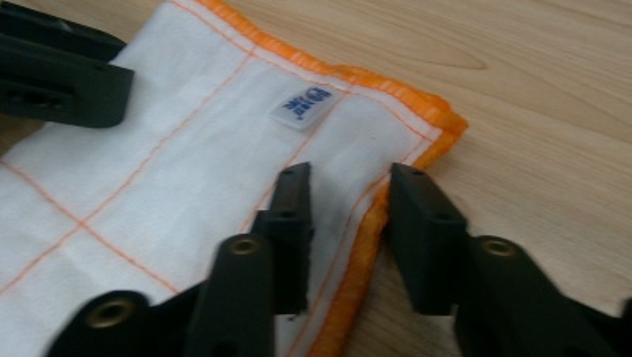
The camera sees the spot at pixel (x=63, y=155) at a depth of 11 cm.
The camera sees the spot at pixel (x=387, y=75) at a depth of 14 cm.
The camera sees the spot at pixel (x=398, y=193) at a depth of 9 cm.
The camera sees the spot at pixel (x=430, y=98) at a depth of 11 cm.
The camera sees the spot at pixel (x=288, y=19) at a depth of 16 cm.
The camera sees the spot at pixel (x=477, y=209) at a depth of 11 cm.
